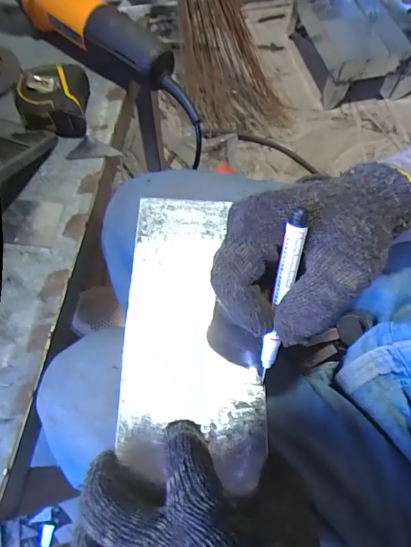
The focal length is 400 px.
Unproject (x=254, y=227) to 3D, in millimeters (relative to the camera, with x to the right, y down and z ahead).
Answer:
(27, -26, 221)

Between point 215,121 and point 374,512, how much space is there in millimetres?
1122

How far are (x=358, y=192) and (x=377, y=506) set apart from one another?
202 millimetres

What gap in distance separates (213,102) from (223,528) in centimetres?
118.8

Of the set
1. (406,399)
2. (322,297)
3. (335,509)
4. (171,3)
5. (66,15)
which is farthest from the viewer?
(171,3)

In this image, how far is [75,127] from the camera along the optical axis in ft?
1.48

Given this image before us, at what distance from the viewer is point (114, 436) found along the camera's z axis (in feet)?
0.87

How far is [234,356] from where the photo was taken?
28.9 centimetres

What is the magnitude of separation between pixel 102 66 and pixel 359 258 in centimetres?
43.0

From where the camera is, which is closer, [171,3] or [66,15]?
[66,15]

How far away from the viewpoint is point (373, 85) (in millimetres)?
1182

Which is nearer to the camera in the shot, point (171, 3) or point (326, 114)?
point (326, 114)

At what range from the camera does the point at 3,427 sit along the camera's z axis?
13.14 inches

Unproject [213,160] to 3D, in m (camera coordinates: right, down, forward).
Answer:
(0.022, -0.318, 1.114)

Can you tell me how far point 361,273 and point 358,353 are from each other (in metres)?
0.13

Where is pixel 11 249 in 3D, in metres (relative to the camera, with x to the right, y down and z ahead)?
(-0.196, -0.024, 0.403)

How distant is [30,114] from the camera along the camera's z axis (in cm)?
43.7

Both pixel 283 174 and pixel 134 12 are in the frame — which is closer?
pixel 283 174

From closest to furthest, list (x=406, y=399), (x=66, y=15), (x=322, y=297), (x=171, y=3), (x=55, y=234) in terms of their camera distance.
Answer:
(x=322, y=297), (x=406, y=399), (x=55, y=234), (x=66, y=15), (x=171, y=3)

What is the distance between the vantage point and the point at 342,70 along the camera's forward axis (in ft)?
3.60

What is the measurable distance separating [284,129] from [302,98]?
15.5 centimetres

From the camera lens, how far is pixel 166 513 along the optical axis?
0.20 m

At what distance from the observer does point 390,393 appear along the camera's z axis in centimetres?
31.3
